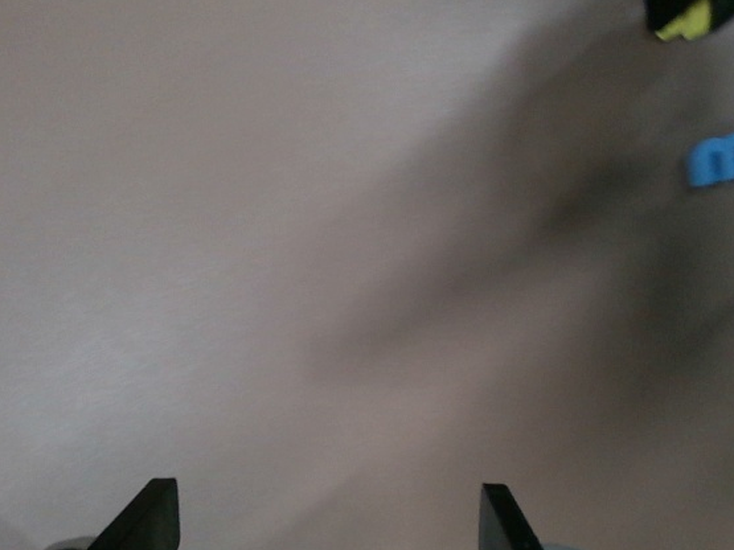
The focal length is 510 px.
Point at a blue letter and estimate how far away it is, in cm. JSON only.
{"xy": [726, 157], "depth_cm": 27.8}
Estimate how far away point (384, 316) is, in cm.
29.0
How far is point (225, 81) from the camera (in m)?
0.272
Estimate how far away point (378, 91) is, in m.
0.275
